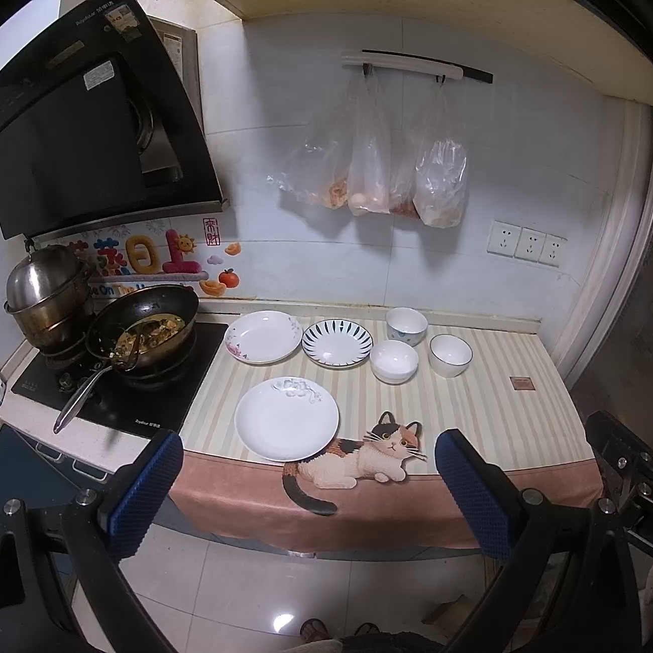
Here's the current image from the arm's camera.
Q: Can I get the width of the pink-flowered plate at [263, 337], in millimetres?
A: Roughly 220 millimetres.
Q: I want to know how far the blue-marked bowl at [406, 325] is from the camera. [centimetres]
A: 85.7 centimetres from the camera.
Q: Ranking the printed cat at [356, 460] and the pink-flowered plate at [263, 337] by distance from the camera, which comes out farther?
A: The pink-flowered plate is deeper.
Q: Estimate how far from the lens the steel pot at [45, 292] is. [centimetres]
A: Roughly 64.6 centimetres.
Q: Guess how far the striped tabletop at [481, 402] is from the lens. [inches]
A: Its depth is about 26.6 inches.
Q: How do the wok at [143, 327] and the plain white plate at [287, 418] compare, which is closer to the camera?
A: The plain white plate.
